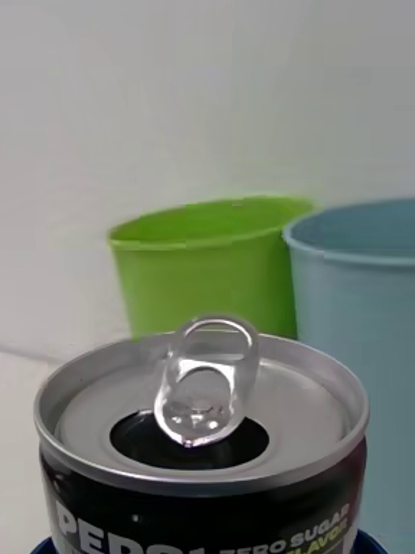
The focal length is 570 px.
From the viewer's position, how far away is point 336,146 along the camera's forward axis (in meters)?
0.457

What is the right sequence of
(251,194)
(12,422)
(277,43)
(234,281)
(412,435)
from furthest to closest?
1. (12,422)
2. (251,194)
3. (277,43)
4. (234,281)
5. (412,435)

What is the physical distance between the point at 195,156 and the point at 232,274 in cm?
19.9

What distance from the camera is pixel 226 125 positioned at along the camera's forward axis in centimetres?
50.6

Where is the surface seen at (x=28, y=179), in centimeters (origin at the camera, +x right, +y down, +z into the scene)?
(-20.8, -11.2, 67.2)

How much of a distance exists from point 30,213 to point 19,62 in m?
0.165

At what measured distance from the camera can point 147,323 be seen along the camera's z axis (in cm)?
40.2

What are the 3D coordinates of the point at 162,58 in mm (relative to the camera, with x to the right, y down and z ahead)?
(-40, -191, 523)

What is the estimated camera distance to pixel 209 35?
49.0 cm

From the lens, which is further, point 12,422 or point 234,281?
point 12,422

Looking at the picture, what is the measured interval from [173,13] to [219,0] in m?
0.046

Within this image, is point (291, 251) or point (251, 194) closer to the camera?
point (291, 251)

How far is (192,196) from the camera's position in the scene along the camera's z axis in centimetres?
54.9

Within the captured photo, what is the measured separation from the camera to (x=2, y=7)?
0.609 m

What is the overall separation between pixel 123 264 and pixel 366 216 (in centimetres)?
17.6

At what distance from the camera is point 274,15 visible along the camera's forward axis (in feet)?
1.496

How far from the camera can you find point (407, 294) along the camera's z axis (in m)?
0.272

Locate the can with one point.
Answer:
(203, 459)
